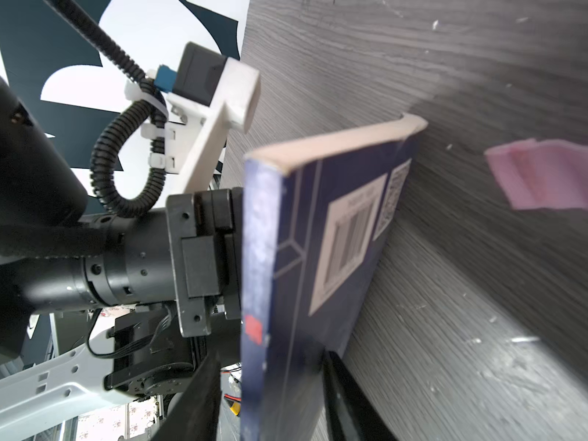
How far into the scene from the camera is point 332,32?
192 mm

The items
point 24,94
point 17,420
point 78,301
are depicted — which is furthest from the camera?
point 24,94

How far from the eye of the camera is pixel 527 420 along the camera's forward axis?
0.335 ft

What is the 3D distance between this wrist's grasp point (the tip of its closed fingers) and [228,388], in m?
0.344

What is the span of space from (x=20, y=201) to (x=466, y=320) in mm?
200

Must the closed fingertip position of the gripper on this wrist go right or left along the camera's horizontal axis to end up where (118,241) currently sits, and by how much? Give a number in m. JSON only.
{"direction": "left", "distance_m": 0.092}

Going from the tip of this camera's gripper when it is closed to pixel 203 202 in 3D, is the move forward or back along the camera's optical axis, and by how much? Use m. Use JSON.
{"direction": "forward", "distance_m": 0.031}

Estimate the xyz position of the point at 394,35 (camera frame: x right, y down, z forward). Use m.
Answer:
(0.057, -0.100, 0.148)

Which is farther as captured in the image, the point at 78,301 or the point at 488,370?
the point at 78,301

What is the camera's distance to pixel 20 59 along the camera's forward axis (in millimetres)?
291

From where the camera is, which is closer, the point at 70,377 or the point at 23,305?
the point at 23,305

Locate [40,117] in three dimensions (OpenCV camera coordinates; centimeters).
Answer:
(-36.9, -14.1, 33.0)

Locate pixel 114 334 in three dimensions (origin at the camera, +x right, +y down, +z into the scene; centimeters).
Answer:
(-19.5, 11.5, 25.1)

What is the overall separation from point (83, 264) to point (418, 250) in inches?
7.26

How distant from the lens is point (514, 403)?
105 mm

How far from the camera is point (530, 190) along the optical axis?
102 millimetres

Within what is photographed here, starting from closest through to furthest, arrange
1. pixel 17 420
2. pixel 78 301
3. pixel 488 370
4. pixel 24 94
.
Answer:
1. pixel 488 370
2. pixel 78 301
3. pixel 17 420
4. pixel 24 94

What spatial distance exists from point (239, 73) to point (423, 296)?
153 mm

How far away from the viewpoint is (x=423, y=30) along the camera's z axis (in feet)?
0.443

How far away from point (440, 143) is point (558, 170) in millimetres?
43

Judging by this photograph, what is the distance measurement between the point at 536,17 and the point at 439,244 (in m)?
0.088

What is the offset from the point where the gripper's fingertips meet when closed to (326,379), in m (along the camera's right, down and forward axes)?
(0.021, 0.003, -0.002)

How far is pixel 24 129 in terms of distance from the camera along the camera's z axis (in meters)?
0.097

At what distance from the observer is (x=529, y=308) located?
10.1 centimetres

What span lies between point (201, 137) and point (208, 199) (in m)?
0.037

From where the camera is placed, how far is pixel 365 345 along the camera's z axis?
6.63 inches

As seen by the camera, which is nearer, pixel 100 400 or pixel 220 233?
pixel 220 233
